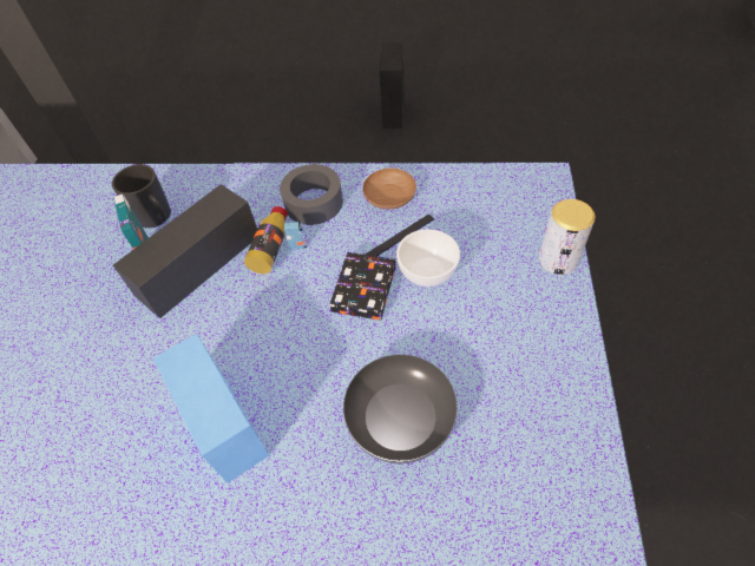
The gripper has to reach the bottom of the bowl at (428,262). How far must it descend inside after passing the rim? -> 1.9 inches
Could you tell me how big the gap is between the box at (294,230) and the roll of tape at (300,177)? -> 1.7 inches
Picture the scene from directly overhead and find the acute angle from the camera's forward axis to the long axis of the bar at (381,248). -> 57 degrees
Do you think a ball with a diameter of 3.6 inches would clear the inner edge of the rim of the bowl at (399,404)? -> yes
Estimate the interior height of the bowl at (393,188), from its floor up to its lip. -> 0.9 inches
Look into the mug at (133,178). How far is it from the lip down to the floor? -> 3.6 inches
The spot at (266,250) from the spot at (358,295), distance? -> 7.2 inches
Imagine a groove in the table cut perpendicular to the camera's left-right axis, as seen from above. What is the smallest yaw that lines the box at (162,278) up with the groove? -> 45 degrees
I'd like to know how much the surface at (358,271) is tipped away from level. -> 0 degrees
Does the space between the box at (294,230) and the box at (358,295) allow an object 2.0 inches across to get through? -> yes
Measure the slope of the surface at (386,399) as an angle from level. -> 0 degrees
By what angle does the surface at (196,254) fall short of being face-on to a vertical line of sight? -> 90 degrees
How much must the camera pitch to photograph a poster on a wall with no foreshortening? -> 54 degrees
